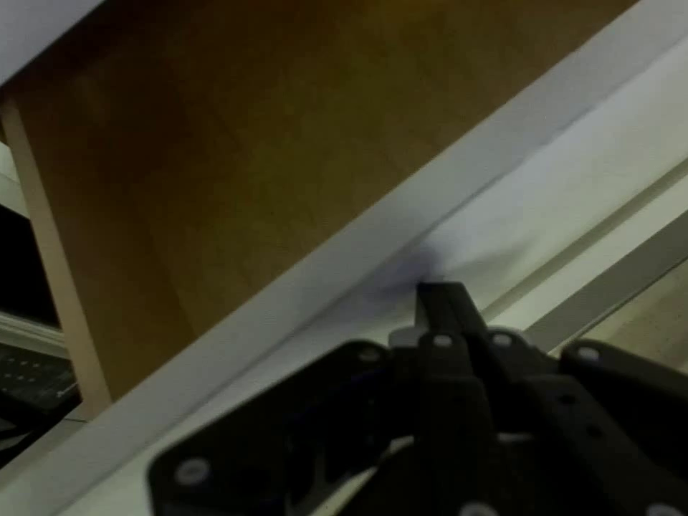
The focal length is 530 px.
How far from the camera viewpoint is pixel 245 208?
323 millimetres

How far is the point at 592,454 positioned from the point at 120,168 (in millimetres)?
349

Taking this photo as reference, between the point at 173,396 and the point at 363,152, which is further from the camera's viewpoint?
the point at 363,152

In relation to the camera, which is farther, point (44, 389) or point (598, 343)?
point (44, 389)

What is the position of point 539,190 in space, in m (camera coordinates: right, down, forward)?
(0.060, -0.021, 0.162)

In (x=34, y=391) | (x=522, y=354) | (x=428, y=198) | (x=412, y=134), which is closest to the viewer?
(x=522, y=354)

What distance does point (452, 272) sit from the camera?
6.79 inches

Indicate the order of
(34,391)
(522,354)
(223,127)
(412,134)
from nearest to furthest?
(522,354) < (412,134) < (223,127) < (34,391)

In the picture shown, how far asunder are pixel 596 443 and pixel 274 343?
0.287 feet

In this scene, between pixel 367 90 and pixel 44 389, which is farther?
pixel 44 389

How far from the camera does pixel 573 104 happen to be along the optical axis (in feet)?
0.472

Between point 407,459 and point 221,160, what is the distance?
283 millimetres

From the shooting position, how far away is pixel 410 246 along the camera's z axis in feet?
0.482

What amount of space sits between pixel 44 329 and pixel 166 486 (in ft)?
1.518

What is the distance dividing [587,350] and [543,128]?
0.061 metres

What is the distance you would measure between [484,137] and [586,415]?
0.270 ft

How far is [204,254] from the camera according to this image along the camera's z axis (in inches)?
12.59

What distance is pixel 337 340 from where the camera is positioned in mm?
163

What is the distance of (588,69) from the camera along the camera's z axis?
144mm

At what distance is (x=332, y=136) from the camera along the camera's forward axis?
32.0 centimetres

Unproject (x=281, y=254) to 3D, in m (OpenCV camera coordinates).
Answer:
(-0.036, -0.002, 0.304)

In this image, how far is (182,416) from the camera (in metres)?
0.149

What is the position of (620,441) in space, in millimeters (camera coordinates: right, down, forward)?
(45, 30, 86)
